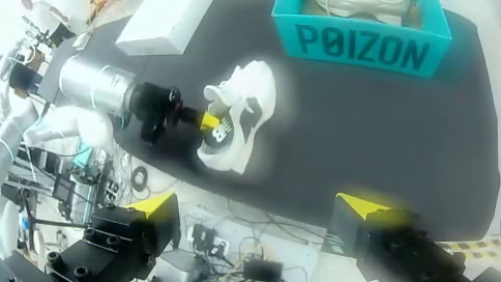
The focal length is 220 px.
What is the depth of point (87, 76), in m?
0.35
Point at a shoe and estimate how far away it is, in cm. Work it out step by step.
Position in the image: (253, 83)
Endpoints: (232, 169), (243, 67)
Apparent span = sqrt((243 - 232)^2 + (169 - 67)^2) = 103 px
Real span: about 24.2 cm
Distance = focal length * real span / apparent span = 220 * 24.2 / 103 = 51.7 cm
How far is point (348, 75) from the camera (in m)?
0.51
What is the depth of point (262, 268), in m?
0.95
